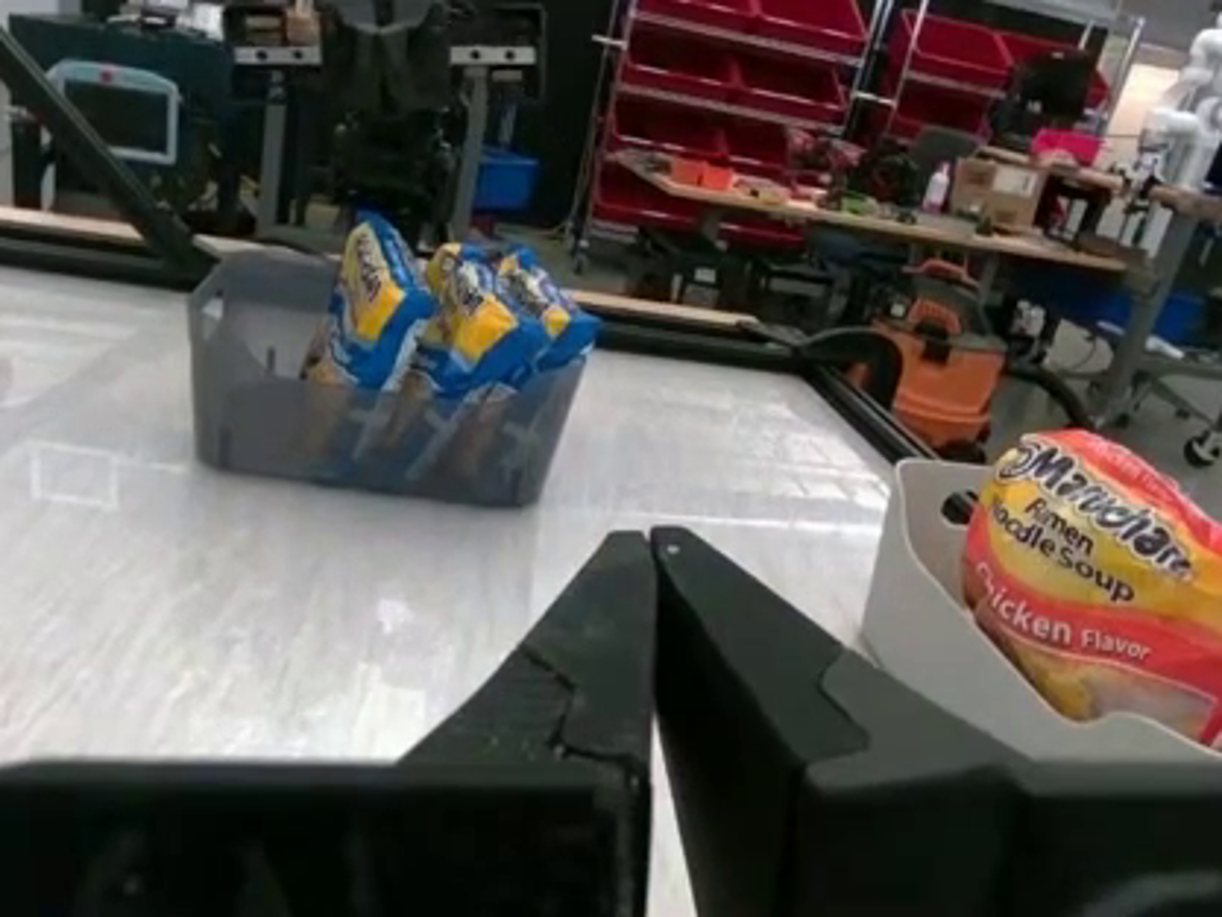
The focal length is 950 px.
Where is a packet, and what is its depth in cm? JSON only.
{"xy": [1120, 593], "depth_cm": 30.5}
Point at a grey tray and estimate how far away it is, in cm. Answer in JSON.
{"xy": [282, 426], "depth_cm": 44.8}
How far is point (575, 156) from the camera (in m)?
4.54
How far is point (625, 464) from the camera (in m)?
0.56
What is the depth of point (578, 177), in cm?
457.0
